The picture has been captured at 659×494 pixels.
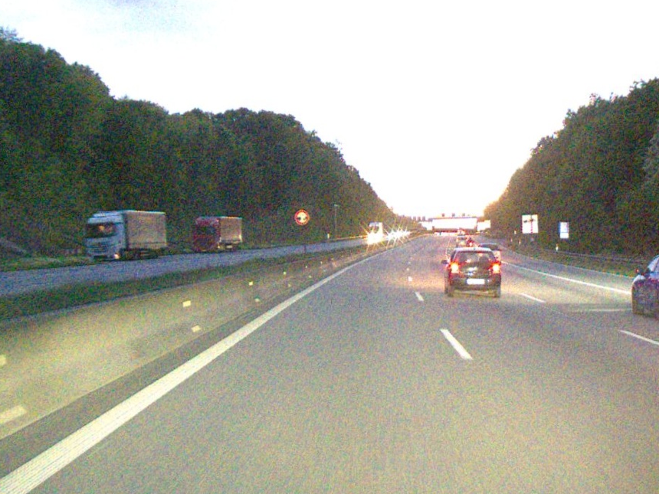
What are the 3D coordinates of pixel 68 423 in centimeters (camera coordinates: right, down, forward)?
(-222, 144, 1069)

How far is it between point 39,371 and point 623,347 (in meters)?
10.8

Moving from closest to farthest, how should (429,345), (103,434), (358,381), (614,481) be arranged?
(614,481) → (103,434) → (358,381) → (429,345)

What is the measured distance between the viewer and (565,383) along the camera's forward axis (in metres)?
14.1

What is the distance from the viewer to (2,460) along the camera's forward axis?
8.90 metres

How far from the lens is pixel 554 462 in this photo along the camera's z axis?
29.3ft

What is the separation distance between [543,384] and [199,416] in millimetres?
4596

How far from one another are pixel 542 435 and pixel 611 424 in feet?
3.20

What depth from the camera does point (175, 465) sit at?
28.8ft

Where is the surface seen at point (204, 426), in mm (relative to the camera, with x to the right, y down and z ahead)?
(-1054, 1464, 10631)

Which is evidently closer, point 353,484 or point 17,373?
point 353,484

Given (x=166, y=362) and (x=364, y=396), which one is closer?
(x=364, y=396)

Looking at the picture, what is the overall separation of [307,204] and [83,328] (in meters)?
54.1

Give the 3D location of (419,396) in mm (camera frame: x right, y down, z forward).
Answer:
(937, 1482, 12832)

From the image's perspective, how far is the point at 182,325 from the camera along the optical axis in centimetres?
1950

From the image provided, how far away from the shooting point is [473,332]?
22670mm

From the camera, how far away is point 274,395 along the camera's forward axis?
1293 cm

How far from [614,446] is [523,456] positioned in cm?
95

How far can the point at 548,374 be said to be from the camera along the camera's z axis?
15167 mm

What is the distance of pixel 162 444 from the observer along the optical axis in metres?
9.74

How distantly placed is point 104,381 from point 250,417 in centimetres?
269

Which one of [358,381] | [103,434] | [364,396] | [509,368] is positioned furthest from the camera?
[509,368]

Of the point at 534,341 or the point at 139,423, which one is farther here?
the point at 534,341
